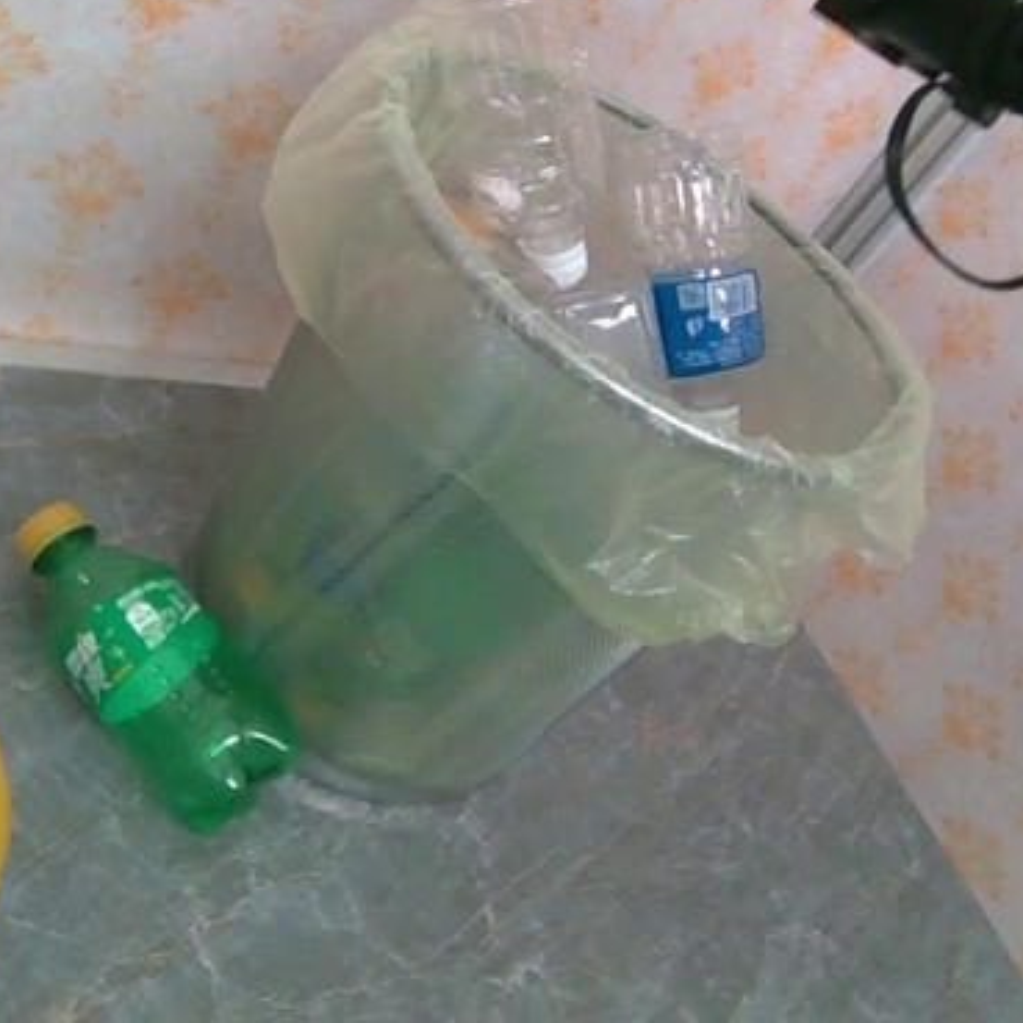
Suppose you trimmed away the right half of the picture. Would most of the green plastic bottle at x=145, y=661 remain?
yes

In an unmirrored copy of the camera image, which side of the green plastic bottle at x=145, y=661 would the white cap at x=564, y=267 appear on: right or left?
right

Suppose a coordinate system puts the white cap at x=564, y=267 at a higher x than the orange cap at x=59, y=517. Toward which image side, right or left, does x increase?
right

